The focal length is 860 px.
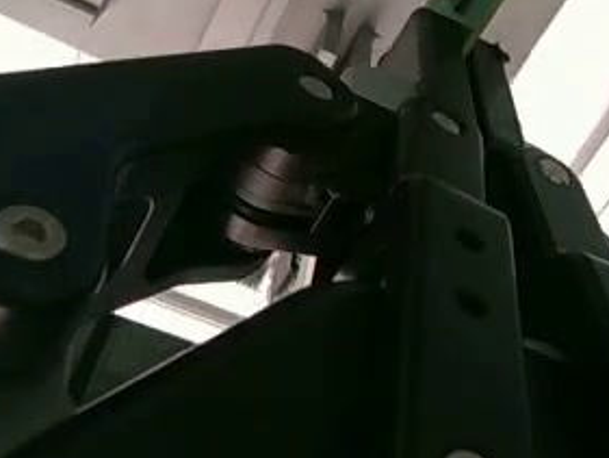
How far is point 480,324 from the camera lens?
0.275 ft

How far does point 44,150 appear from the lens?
0.283 ft

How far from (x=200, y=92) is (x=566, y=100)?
7.52 inches

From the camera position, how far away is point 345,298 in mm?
90

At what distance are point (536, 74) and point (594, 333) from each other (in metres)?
0.185

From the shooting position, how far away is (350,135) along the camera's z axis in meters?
0.119

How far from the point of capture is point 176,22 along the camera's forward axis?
0.844ft

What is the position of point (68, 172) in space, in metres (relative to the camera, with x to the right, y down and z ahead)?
(-0.023, -0.006, 0.086)

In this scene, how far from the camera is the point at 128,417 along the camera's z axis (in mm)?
71

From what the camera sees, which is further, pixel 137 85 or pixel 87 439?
pixel 137 85

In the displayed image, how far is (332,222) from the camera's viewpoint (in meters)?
0.120

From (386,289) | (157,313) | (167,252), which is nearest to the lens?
(386,289)

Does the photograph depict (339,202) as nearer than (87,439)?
No

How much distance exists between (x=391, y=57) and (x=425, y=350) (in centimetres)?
9.2

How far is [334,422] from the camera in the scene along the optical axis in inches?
3.03

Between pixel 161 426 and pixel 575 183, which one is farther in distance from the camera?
pixel 575 183

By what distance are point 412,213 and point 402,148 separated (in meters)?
0.022

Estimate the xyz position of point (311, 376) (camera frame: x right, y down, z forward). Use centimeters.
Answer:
(0.1, 1.3, 8.0)

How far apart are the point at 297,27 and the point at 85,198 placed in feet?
0.586

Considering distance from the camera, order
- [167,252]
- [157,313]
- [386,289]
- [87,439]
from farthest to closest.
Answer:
[157,313], [167,252], [386,289], [87,439]

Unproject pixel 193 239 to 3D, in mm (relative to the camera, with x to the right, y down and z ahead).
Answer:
(-14, 1, 113)

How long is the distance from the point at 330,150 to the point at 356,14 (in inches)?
5.64

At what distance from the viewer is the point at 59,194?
0.083m
